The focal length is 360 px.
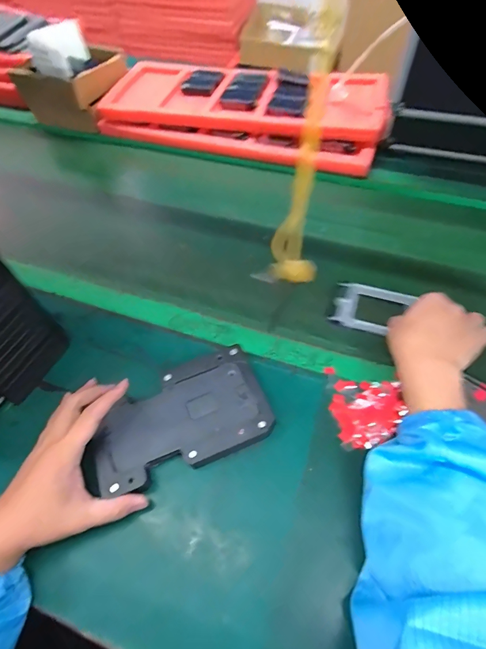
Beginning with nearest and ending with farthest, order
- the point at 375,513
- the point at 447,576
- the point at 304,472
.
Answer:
1. the point at 447,576
2. the point at 375,513
3. the point at 304,472

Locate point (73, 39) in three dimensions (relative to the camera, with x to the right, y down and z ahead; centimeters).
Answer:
(-38.2, -64.2, 81.7)

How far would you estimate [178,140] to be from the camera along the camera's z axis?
2.471 feet

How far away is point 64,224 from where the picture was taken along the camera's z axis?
0.673m

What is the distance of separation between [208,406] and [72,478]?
0.491 feet

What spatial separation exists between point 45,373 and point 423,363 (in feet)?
1.477

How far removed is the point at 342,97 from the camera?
2.322 feet

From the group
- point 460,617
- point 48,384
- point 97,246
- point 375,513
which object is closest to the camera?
point 460,617

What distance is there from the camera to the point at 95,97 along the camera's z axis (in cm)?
76.8

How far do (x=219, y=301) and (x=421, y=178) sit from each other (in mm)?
441

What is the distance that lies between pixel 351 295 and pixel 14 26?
1.079 m

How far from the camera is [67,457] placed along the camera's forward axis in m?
0.347

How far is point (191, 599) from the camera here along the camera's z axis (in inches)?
12.94

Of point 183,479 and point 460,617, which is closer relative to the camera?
point 460,617

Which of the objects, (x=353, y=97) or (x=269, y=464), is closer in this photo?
(x=269, y=464)

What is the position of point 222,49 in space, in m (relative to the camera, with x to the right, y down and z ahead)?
(-0.104, -1.392, 1.839)

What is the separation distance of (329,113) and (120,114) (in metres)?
0.425

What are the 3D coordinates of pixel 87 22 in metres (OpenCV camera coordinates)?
(-0.814, -1.581, 1.902)

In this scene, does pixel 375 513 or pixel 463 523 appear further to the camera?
pixel 375 513

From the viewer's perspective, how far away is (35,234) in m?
0.656

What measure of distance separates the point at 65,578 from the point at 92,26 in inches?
95.96

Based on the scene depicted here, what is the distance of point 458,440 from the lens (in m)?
0.304

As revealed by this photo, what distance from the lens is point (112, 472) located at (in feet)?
1.222
